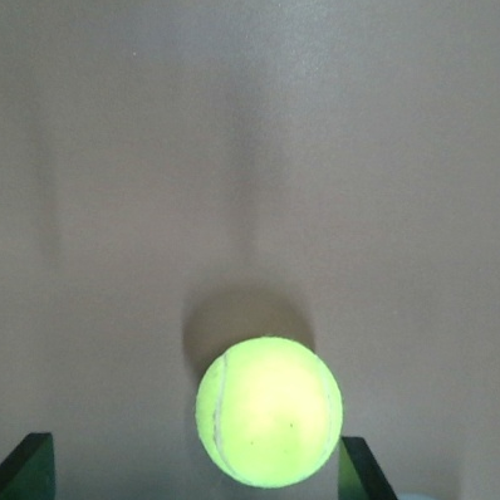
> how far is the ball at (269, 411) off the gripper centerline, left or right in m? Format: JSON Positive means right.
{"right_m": 0.025}
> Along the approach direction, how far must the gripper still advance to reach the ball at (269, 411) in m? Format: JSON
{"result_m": 0.025}
